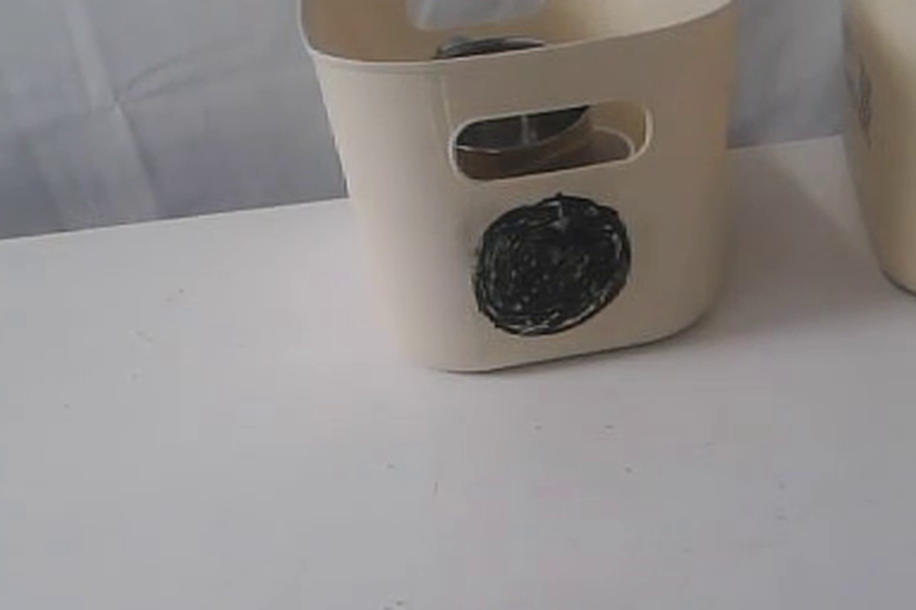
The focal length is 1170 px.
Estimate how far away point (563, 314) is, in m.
0.507
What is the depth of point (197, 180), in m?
0.775
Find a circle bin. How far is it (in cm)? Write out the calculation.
Location: (513, 261)
Opposite edges: (343, 166), (725, 114)
Apparent size = √((725 − 343)² + (166 − 114)²) = 386 px
True size ≈ 15.7 cm
Distance from the camera = focal length × true size / apparent size = 1170 × 15.7 / 386 = 47.6 cm
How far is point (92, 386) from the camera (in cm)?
55.2
